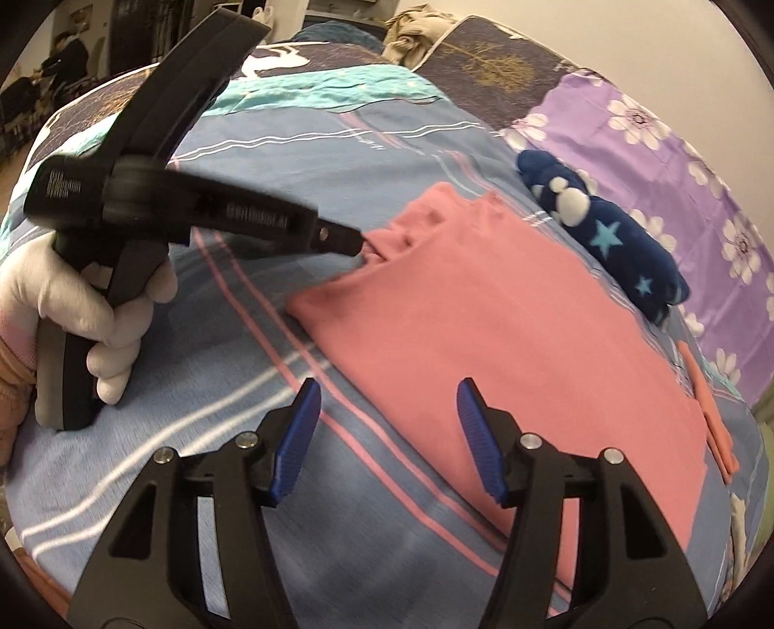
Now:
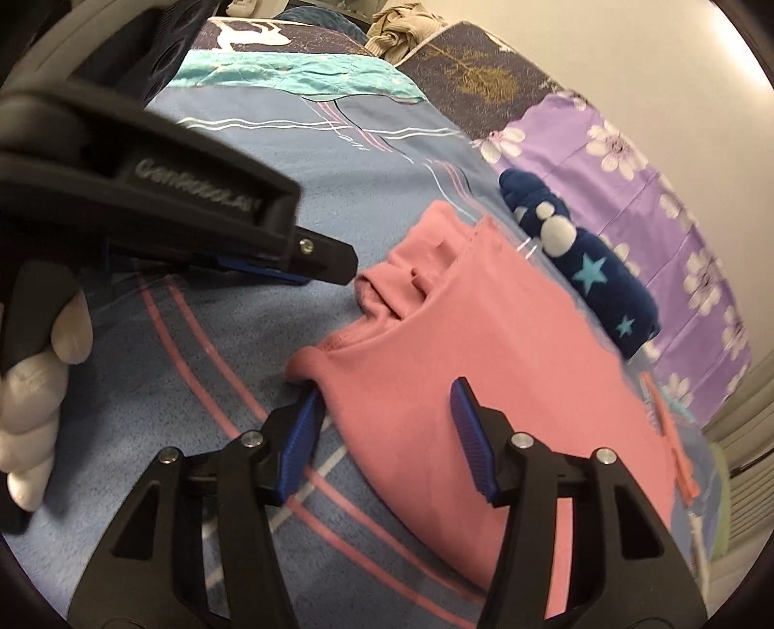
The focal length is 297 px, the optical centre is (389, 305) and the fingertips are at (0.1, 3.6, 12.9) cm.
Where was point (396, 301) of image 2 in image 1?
[387, 251]
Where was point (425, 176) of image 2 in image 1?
[432, 164]
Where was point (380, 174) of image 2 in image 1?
[390, 167]
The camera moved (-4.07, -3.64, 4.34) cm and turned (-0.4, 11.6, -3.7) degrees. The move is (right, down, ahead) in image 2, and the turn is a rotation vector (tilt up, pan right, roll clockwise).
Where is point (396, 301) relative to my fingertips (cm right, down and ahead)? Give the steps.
Match in image 1: (387, 251)
Lens distortion: small
Without the rotation = (387, 251) rotated by (0.4, -11.6, 3.7) degrees = (330, 246)
Disparity in x = 330 - 396 = -66 px
Pixels from centre = 330 - 389 = -59 px
Depth = (focal length * move right - pixels from centre * move ahead) / disparity = (297 * (-4.07) - (-59) * 4.34) / (-66) = (-1208.79 - (-256.06)) / (-66) = -952.73 / (-66) = 14.4 cm
Right of the camera = (x - centre x) * depth / focal length = (396 - 389) * 14.4 / 297 = 0.3 cm
Down from the camera = (y - centre y) * depth / focal length = (301 - 305) * 14.4 / 297 = -0.2 cm
Offset = (right, down, depth) - fingertips = (0.3, -0.2, 14.4) - (0.1, 3.6, 12.9) = (0.2, -3.8, 1.5) cm
If I closed now, would that point be between the fingertips? no
